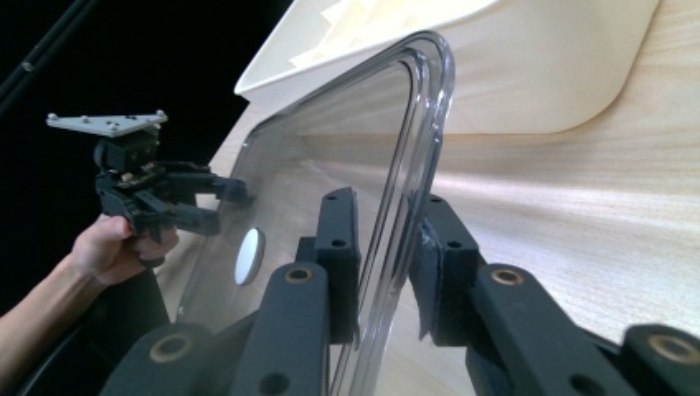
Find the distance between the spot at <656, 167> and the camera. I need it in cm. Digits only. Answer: 12.6
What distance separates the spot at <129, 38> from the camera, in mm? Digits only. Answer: 1094
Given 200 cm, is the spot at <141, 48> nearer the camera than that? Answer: yes
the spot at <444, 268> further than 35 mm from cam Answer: yes
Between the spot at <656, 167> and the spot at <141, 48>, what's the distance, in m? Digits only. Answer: 1.320
